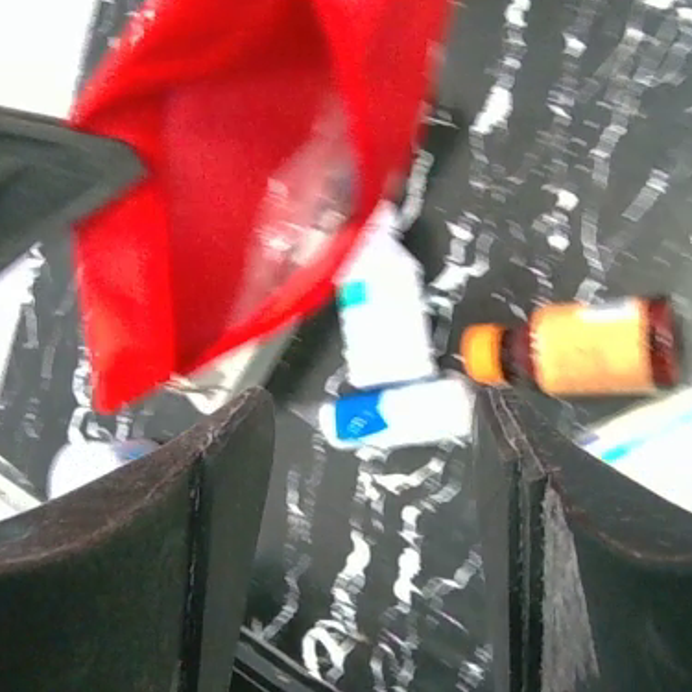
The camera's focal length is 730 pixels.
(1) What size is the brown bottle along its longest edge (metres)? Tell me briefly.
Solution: 0.102 m or so.
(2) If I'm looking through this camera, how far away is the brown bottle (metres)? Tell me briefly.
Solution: The depth is 0.313 m.
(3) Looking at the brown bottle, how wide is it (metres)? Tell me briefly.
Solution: Approximately 0.042 m.
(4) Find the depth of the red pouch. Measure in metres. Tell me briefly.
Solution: Around 0.222 m.
